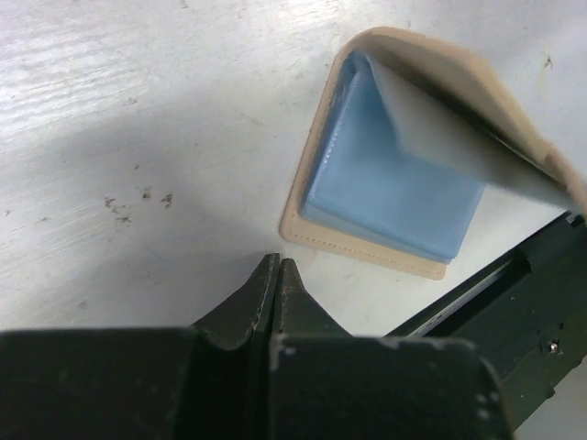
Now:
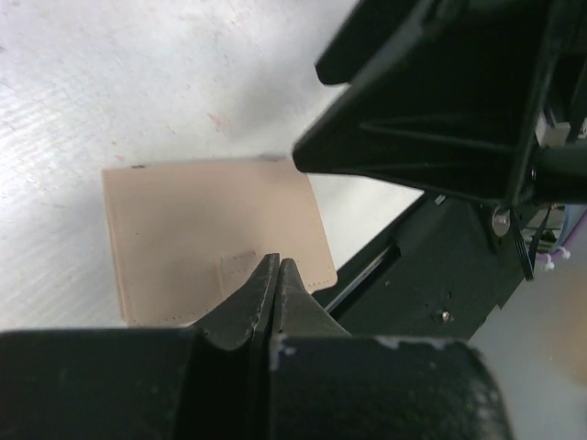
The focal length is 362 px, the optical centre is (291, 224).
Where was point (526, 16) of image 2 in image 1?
out of view
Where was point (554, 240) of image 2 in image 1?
out of view
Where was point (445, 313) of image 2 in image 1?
[553, 345]
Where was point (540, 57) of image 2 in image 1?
moved
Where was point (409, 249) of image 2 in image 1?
[537, 267]
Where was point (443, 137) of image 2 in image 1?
moved
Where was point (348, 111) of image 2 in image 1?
moved
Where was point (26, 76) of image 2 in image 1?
out of view
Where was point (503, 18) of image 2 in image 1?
out of view
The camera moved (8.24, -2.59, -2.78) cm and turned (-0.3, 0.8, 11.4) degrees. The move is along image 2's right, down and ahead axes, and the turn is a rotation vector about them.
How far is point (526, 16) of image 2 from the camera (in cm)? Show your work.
Same point in image 1: out of view, so can't triangulate
Depth by eye ~ 8.2 cm
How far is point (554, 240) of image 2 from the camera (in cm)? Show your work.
Same point in image 1: out of view, so can't triangulate
Depth by eye ~ 39.7 cm
